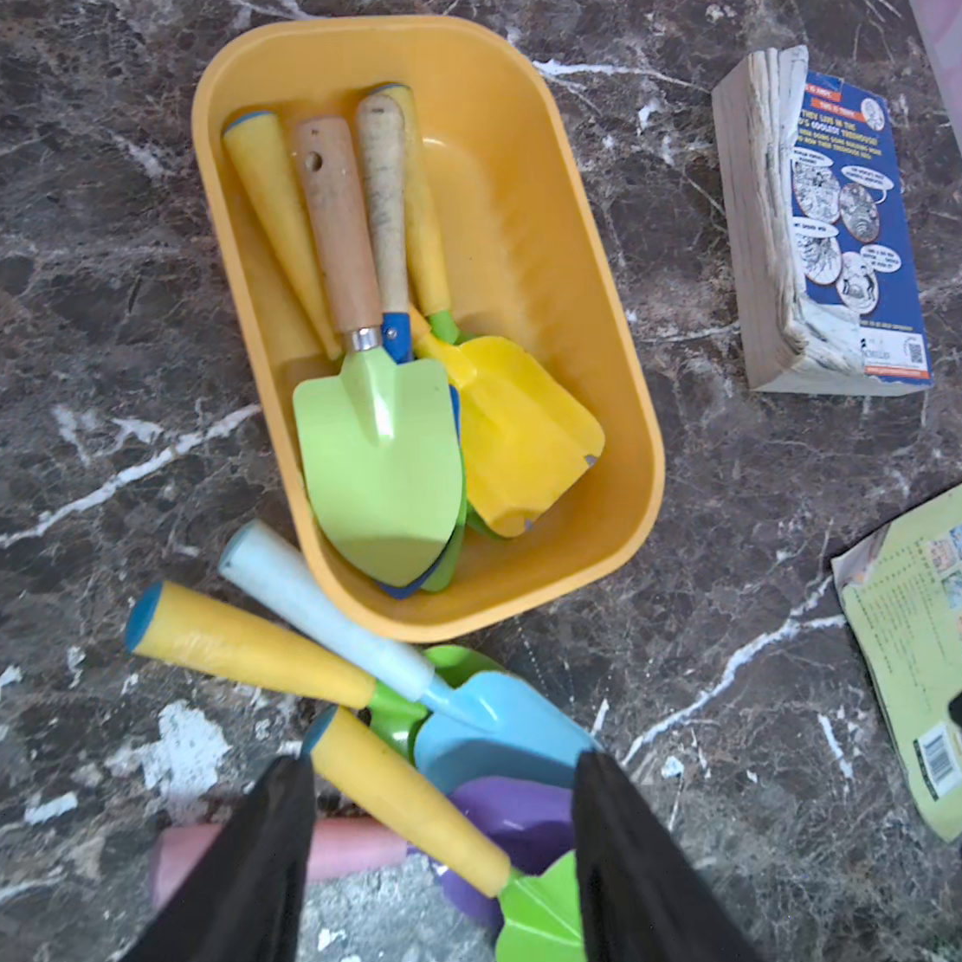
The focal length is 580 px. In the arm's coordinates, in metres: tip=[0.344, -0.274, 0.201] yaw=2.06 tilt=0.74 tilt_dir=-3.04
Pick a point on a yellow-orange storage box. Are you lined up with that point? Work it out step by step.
Yellow-orange storage box: pixel (539, 233)
Where the gripper would land if lowered vertically: (320, 662)
Error right in the picture ≈ 0.103 m
Error up in the picture ≈ 0.197 m
Picture right, in the arm's axes = (cos(yaw), sin(yaw)) = (cos(2.06), sin(2.06)) = (-0.470, 0.883)
Picture up, in the arm's axes = (-sin(yaw), cos(yaw)) = (-0.883, -0.470)
Move = error right × picture right + error up × picture up = 0.103 × (-0.470, 0.883) + 0.197 × (-0.883, -0.470) = (-0.222, -0.002) m
Goal = tip + move = (0.344, -0.274) + (-0.222, -0.002) = (0.122, -0.276) m
Length of the move = √((-0.222)² + (-0.002)²) = 0.222 m
Lined up (within 0.02 m)? 0.222 ≥ 0.02, so no
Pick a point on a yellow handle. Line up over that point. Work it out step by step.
Yellow handle: pixel (404, 800)
Where the gripper would land if lowered vertically: (320, 662)
Error right in the picture ≈ 0.037 m
Error up in the picture ≈ -0.054 m
Picture right, in the arm's axes = (cos(yaw), sin(yaw)) = (cos(2.06), sin(2.06)) = (-0.470, 0.883)
Picture up, in the arm's axes = (-sin(yaw), cos(yaw)) = (-0.883, -0.470)
Move = error right × picture right + error up × picture up = 0.037 × (-0.470, 0.883) + (-0.054) × (-0.883, -0.470) = (0.030, 0.058) m
Goal = tip + move = (0.344, -0.274) + (0.030, 0.058) = (0.374, -0.216) m
Length of the move = √(0.030² + 0.058²) = 0.065 m
Lined up to begin with (within 0.02 m)? 0.065 ≥ 0.02, so no
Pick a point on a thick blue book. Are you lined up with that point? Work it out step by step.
Thick blue book: pixel (827, 224)
Where the gripper would land if lowered vertically: (320, 662)
Error right in the picture ≈ 0.306 m
Error up in the picture ≈ 0.237 m
Picture right, in the arm's axes = (cos(yaw), sin(yaw)) = (cos(2.06), sin(2.06)) = (-0.470, 0.883)
Picture up, in the arm's axes = (-sin(yaw), cos(yaw)) = (-0.883, -0.470)
Move = error right × picture right + error up × picture up = 0.306 × (-0.470, 0.883) + 0.237 × (-0.883, -0.470) = (-0.353, 0.159) m
Goal = tip + move = (0.344, -0.274) + (-0.353, 0.159) = (-0.009, -0.115) m
Length of the move = √((-0.353)² + 0.159²) = 0.387 m
Lined up (within 0.02 m)? 0.387 ≥ 0.02, so no
